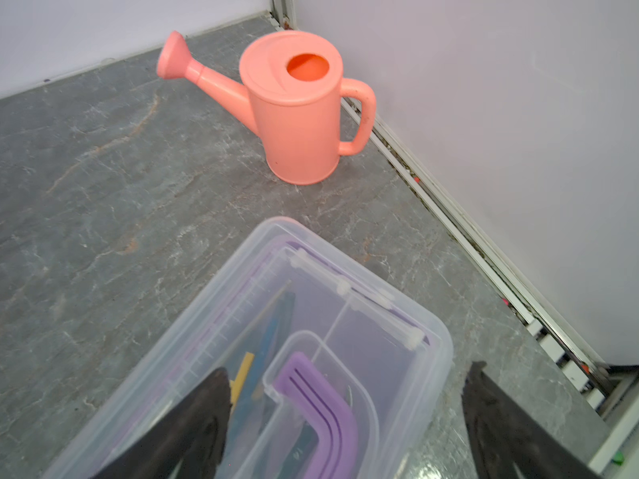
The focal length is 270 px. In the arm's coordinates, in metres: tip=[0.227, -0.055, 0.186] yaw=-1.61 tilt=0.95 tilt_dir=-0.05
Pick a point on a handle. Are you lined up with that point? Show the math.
Handle: at (354, 88)
Going straight down, the gripper lands at: (339, 388)
Offset right in the image ≈ 0.010 m
Offset up in the image ≈ 0.240 m
Image right, in the arm's axes = (cos(yaw), sin(yaw)) = (cos(-1.61), sin(-1.61)) = (-0.039, -0.999)
Image up, in the arm's axes = (-sin(yaw), cos(yaw)) = (0.999, -0.039)
Move = offset right × image right + offset up × image up = 0.010 × (-0.039, -0.999) + 0.240 × (0.999, -0.039) = (0.239, -0.019) m
Goal = tip + move = (0.227, -0.055) + (0.239, -0.019) = (0.466, -0.074) m
Length of the move = √(0.239² + (-0.019)²) = 0.240 m
Lined up (within 0.02 m)? 0.240 ≥ 0.02, so no
